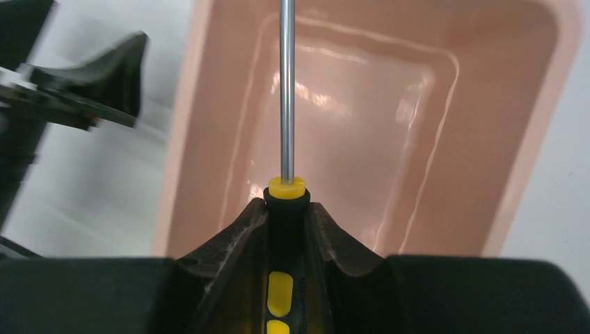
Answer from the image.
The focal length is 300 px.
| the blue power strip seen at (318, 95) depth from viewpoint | No blue power strip in this image |
| point (387, 52) depth (from camera) | 286 mm |
| open bin position in the image | (529, 139) |
| depth to point (31, 101) | 196 mm |
